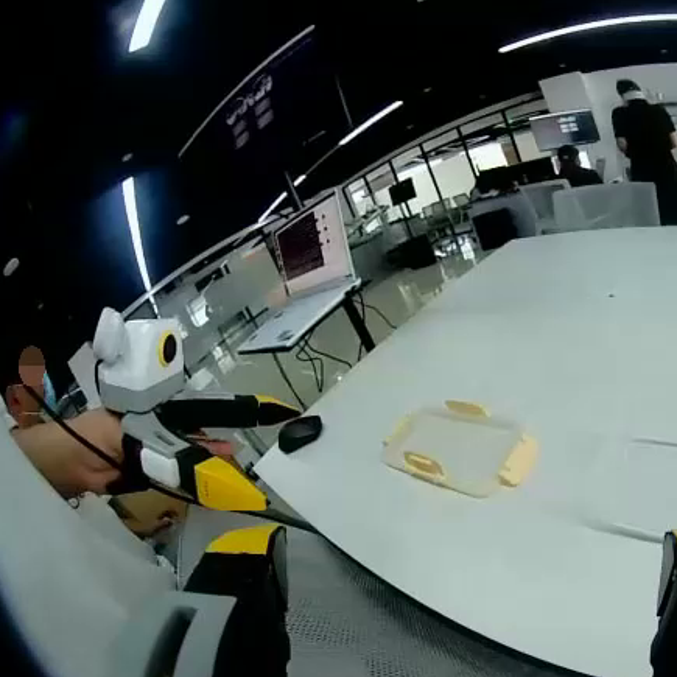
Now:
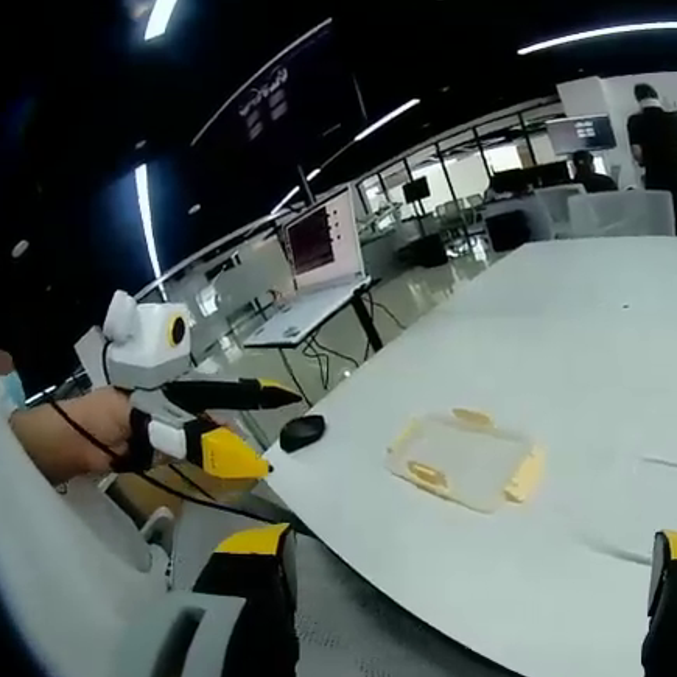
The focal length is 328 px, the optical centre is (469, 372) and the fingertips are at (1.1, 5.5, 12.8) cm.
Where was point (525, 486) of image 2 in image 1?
[518, 470]
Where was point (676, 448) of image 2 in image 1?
[665, 429]
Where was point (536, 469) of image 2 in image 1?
[528, 454]
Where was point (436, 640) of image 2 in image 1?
[444, 627]
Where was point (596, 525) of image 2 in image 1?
[591, 505]
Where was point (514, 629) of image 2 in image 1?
[518, 611]
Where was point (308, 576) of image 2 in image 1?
[308, 573]
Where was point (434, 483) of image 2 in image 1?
[430, 471]
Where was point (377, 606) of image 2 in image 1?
[384, 597]
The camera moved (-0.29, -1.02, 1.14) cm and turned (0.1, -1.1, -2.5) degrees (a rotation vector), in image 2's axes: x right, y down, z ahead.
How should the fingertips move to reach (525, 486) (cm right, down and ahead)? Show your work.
In image 1: (518, 470)
Lens distortion: too large to triangulate
Estimated depth ≈ 31.4 cm
Right of the camera ≈ 5.6 cm
Down from the camera ≈ 11.4 cm
From the fingertips = (right, down, depth) − fingertips = (5.6, 11.4, 31.4) − (1.1, 5.5, 12.8) = (4.5, 5.9, 18.6) cm
Between the fingers? no
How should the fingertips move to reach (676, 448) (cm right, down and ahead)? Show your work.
In image 1: (665, 429)
Lens distortion: too large to triangulate
Estimated depth ≈ 28.9 cm
Right of the camera ≈ 21.7 cm
Down from the camera ≈ 8.0 cm
From the fingertips = (right, down, depth) − fingertips = (21.7, 8.0, 28.9) − (1.1, 5.5, 12.8) = (20.6, 2.5, 16.1) cm
Between the fingers? no
